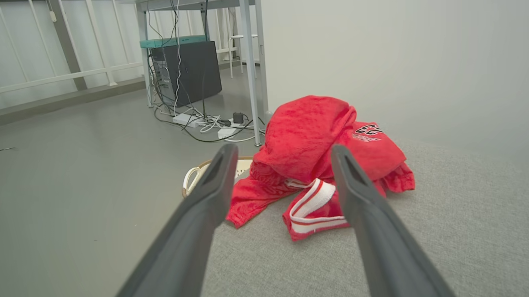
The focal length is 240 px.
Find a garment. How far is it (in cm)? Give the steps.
Location: (313, 124)
Opposite edges: (274, 113), (338, 226)
Span in the image = √((338 − 274)² + (226 − 113)²) = 130 px
Real span ≈ 14.6 cm
Depth = focal length × real span / span in the image = 240 × 14.6 / 130 = 27.0 cm
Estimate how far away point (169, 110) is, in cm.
187.2
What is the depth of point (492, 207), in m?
0.281
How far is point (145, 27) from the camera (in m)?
1.672
